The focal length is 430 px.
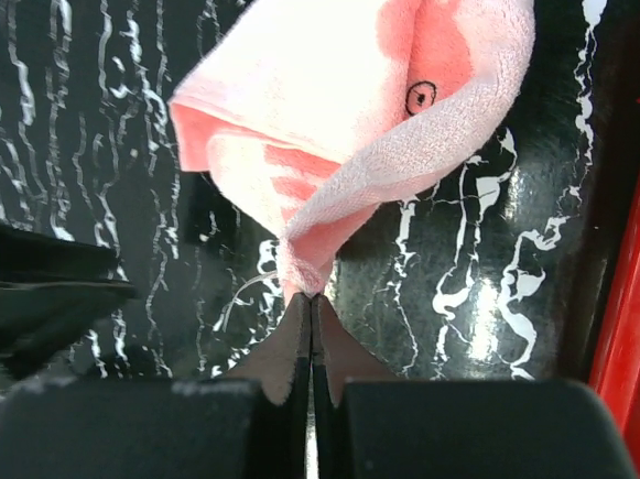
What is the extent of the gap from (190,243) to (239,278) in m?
0.051

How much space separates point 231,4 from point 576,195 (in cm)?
24.8

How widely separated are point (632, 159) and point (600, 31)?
6.8cm

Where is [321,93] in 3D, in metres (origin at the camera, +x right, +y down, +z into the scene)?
(0.001, -0.083, 0.245)

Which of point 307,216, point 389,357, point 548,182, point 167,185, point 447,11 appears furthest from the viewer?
point 167,185

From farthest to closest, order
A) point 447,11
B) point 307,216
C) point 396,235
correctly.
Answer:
point 396,235, point 447,11, point 307,216

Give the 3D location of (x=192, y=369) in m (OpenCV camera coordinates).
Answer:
(-0.113, 0.115, 0.376)

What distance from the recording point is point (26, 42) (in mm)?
363

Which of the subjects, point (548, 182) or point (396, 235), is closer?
point (548, 182)

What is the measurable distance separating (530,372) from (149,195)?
30.9cm

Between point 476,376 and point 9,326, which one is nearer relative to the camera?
point 9,326

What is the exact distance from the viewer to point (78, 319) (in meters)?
0.252

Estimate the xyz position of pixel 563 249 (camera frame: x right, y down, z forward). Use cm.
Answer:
(14.2, 0.6, 25.0)

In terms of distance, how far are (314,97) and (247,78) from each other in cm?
4.6

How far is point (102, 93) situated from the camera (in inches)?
13.61

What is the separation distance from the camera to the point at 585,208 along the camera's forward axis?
0.794 feet

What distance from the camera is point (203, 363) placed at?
1.214 ft

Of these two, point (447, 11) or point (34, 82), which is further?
point (34, 82)

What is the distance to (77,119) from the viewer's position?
36.1cm

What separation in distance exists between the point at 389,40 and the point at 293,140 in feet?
0.244

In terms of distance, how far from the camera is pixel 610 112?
22.9 cm

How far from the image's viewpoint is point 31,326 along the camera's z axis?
0.234 m

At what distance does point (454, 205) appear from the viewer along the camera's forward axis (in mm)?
267
